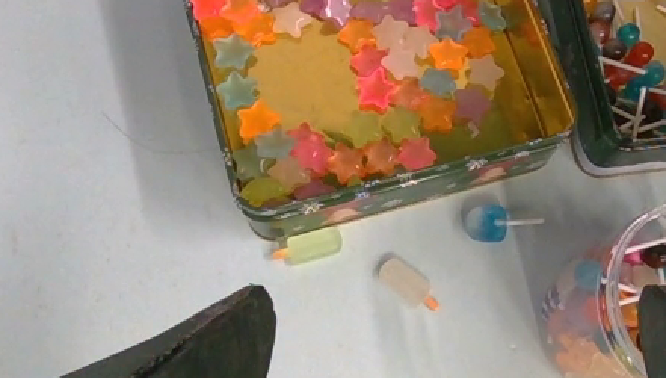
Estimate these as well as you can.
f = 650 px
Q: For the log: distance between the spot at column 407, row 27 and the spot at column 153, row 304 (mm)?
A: 199 mm
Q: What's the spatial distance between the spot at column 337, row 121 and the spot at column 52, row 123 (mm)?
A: 145 mm
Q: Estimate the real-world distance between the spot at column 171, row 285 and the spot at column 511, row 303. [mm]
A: 173 mm
